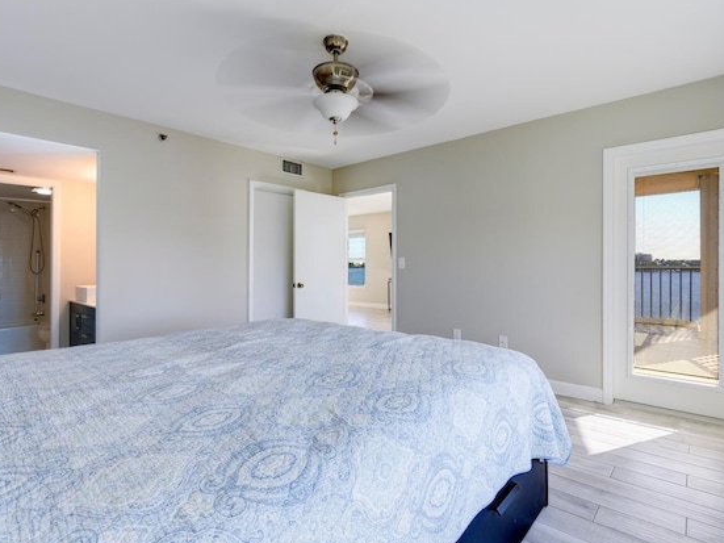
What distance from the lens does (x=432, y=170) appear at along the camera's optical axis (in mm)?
3983

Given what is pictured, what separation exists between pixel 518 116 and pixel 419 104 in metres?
1.44

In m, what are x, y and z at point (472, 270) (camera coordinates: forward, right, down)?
(3.71, 1.09, -0.01)

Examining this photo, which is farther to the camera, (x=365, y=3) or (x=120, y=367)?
(x=365, y=3)

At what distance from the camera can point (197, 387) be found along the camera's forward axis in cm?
115

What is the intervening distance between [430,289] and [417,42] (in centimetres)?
242

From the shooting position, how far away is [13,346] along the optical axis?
16.3 feet

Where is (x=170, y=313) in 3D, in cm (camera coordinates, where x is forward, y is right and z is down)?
(343, -176, 39)

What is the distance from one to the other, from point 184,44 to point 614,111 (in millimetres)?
3093

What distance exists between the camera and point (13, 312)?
526 centimetres

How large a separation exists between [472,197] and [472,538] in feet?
10.1

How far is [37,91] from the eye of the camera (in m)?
2.71

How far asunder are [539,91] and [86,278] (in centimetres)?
533

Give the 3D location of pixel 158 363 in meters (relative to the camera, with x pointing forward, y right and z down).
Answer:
(1.43, -0.78, 0.35)

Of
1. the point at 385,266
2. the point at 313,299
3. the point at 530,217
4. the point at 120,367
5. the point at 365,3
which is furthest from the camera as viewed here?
the point at 385,266

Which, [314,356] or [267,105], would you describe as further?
[267,105]

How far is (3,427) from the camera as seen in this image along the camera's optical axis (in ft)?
2.76

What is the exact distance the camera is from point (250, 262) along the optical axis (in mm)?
4030

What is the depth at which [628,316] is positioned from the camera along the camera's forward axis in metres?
2.94

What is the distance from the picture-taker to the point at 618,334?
2.97 meters

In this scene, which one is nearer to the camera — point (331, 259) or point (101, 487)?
point (101, 487)

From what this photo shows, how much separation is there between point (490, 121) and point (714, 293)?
211 centimetres

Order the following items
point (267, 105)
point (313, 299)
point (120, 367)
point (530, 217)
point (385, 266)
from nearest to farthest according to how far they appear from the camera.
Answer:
point (120, 367) < point (267, 105) < point (530, 217) < point (313, 299) < point (385, 266)
